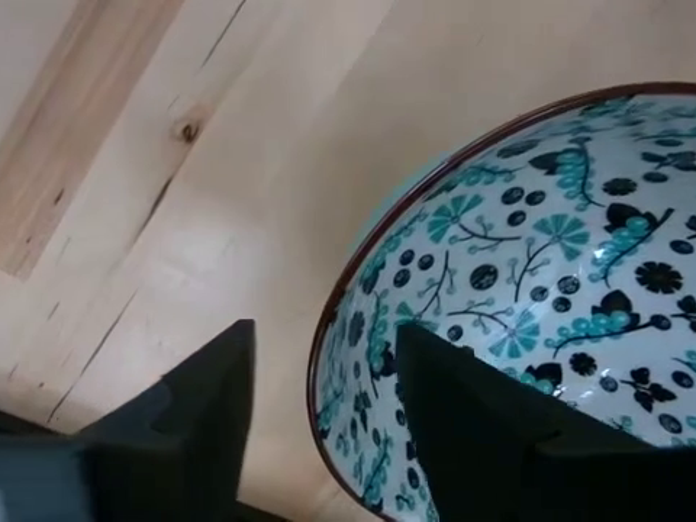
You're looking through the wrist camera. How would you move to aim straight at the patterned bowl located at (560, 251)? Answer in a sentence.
Slide 72 mm to the right and 11 mm up.
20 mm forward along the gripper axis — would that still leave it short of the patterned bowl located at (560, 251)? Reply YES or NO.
YES.
